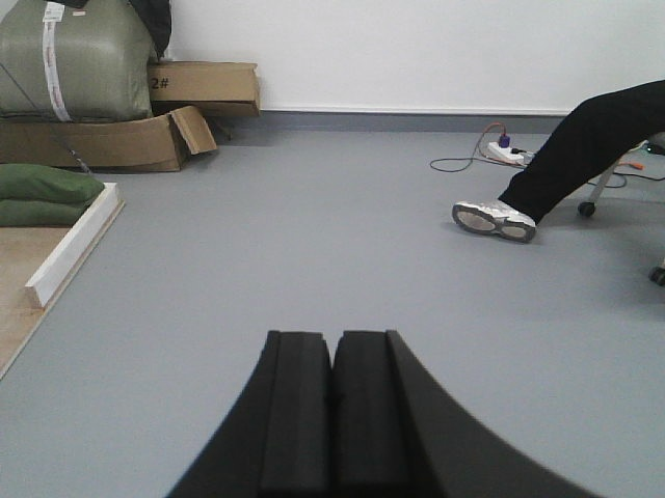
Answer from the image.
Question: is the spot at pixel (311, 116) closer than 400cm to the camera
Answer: yes

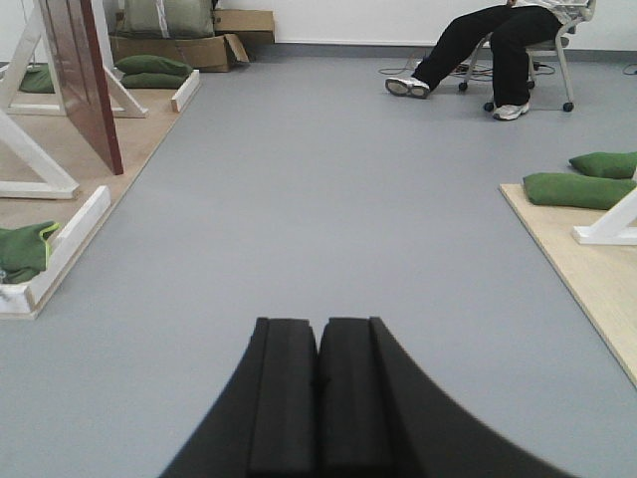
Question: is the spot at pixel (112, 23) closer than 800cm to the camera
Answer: yes

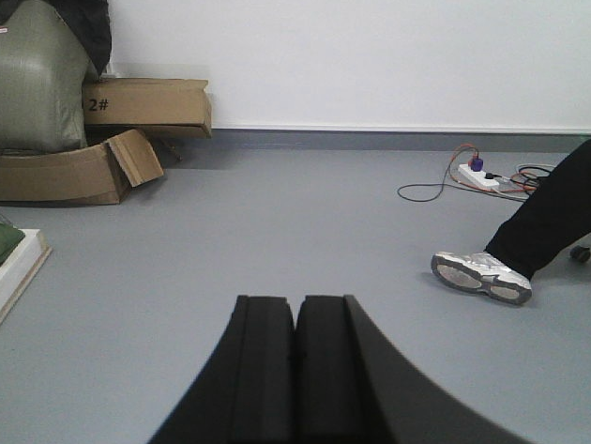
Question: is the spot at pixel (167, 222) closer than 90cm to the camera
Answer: no

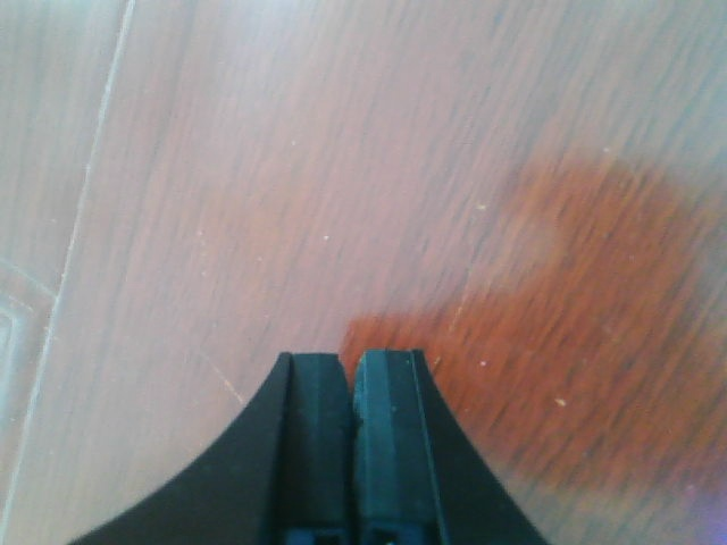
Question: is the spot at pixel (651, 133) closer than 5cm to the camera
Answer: no

